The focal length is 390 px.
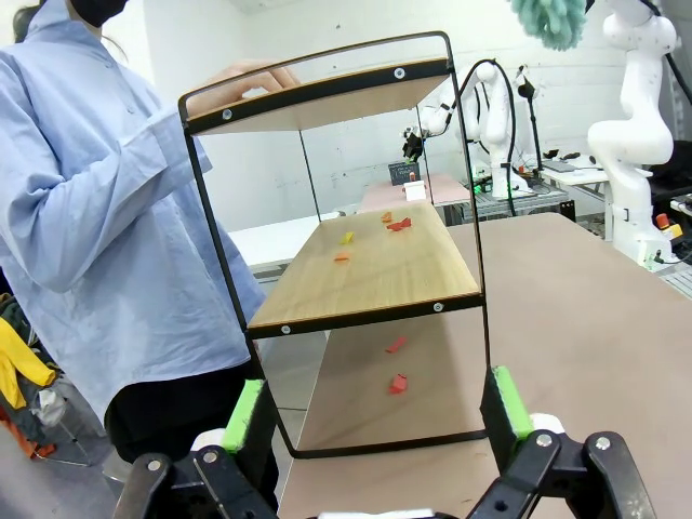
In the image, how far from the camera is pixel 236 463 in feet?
0.309

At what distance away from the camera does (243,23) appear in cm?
285.9

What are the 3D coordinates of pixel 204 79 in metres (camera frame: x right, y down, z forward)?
(-0.954, -1.279, 2.153)

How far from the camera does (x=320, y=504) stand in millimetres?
317

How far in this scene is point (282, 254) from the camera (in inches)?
51.08

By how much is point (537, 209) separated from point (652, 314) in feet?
5.204

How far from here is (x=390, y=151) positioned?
10.924 feet

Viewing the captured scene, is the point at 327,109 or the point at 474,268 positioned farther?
the point at 474,268

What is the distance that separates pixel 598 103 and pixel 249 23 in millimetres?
3362

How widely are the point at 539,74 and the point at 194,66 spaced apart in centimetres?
287.1

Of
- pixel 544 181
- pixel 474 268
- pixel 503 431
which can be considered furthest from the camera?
pixel 544 181

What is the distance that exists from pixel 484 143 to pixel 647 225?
1.246 meters

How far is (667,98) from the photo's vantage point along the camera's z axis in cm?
238.0

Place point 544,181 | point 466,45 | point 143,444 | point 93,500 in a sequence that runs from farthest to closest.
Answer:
point 466,45
point 544,181
point 93,500
point 143,444

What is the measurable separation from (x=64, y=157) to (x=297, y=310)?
1.047ft

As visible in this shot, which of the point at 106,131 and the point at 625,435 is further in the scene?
the point at 106,131

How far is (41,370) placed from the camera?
4.154 feet

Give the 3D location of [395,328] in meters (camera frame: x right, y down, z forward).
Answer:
(0.065, 0.077, 0.609)

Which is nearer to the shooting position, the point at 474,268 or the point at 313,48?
the point at 474,268

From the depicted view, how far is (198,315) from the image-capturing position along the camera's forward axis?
1.582ft

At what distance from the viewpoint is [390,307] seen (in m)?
0.308

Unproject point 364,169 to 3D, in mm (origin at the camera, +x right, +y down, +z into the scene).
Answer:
(97, -987, 3401)

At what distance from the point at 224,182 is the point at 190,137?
227.7 centimetres
